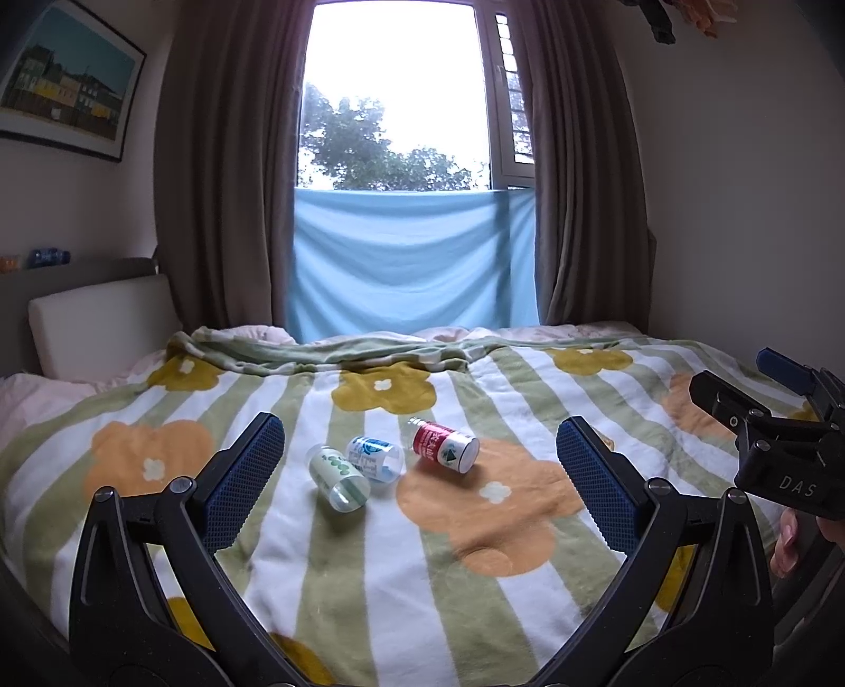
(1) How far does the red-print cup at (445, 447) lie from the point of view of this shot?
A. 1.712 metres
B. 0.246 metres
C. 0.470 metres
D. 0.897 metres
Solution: C
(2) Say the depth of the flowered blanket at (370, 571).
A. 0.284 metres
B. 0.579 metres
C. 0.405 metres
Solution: A
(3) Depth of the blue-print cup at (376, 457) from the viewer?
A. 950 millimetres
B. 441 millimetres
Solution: B
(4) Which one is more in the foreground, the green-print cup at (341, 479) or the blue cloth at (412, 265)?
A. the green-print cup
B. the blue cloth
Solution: A
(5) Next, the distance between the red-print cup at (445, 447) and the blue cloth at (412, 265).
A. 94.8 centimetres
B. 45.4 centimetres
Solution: A
